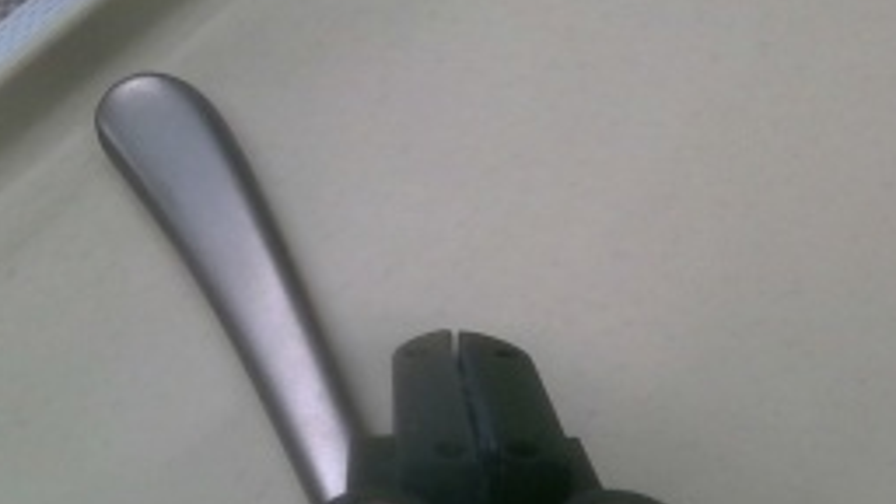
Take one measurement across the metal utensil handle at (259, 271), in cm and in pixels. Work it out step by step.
Actual span ≈ 1.4 cm
Endpoints: (210, 301), (288, 255)
Span in the image = √((288 - 210)² + (301 - 255)²) = 91 px
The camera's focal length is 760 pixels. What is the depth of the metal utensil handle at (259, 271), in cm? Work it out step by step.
Distance from the camera = focal length × actual span / span in the image = 760 × 1.4 / 91 = 11.7 cm
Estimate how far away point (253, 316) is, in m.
0.12
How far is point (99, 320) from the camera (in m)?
0.12
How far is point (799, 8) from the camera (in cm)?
13.1
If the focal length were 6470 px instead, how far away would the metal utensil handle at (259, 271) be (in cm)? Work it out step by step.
Distance from the camera = focal length × actual span / span in the image = 6470 × 1.4 / 91 = 99.5 cm
